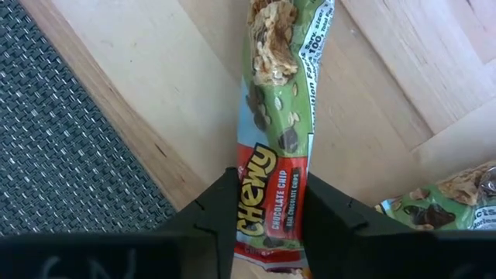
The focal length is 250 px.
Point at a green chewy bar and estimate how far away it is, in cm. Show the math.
Position in the image: (283, 101)
Edge pixels: (237, 130), (313, 137)
Size in pixels = sqrt((313 - 237)**2 + (137 - 130)**2) = 76 px
Actual size ~ 2.6 cm
Depth = focal length * actual size / size in pixels = 250 * 2.6 / 76 = 8.6 cm
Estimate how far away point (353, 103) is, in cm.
10.7
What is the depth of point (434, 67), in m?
0.10
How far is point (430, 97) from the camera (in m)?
0.10
